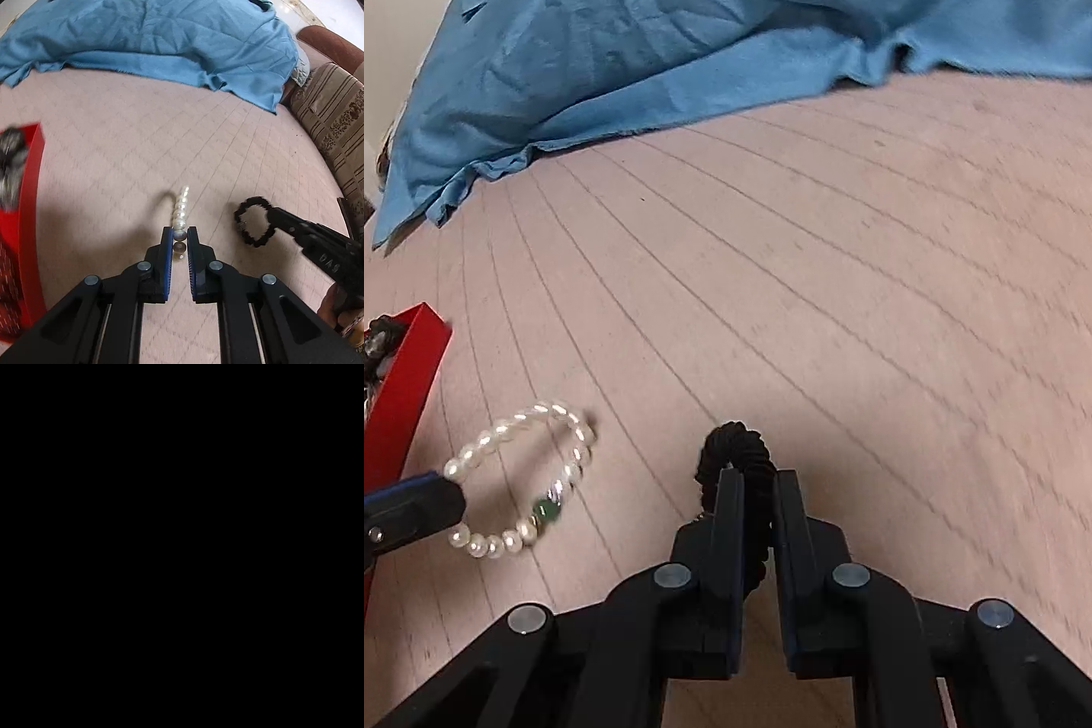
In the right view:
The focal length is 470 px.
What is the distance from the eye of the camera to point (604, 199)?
0.343 m

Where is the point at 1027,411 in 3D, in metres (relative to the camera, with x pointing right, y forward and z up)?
(0.107, 0.142, -0.017)

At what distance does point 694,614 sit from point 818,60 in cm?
43.8

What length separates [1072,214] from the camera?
0.588 feet

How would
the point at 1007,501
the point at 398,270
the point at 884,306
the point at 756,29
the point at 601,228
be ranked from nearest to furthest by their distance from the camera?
the point at 1007,501, the point at 884,306, the point at 601,228, the point at 756,29, the point at 398,270

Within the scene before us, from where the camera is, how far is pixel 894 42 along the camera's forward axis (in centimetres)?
31.6

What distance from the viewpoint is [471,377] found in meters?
0.274

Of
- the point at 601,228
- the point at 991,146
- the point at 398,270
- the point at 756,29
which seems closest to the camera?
the point at 991,146

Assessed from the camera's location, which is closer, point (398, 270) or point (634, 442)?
point (634, 442)

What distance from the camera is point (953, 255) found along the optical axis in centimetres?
19.5

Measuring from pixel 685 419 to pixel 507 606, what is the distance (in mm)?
118

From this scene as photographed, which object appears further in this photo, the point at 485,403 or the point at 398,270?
the point at 398,270

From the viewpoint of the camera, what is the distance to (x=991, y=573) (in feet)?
0.386

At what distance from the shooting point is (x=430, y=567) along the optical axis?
19.4 centimetres

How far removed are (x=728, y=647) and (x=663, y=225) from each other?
0.264 m

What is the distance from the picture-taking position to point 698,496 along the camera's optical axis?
0.565ft

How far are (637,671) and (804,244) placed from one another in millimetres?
213

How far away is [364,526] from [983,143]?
0.352m

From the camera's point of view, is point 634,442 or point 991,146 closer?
point 634,442

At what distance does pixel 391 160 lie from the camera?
1.841 ft

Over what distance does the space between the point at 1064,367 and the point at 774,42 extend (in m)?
0.383

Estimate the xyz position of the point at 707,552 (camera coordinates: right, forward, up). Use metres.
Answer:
(-0.004, 0.086, -0.037)

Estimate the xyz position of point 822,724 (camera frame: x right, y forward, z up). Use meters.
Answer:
(0.027, 0.108, -0.109)
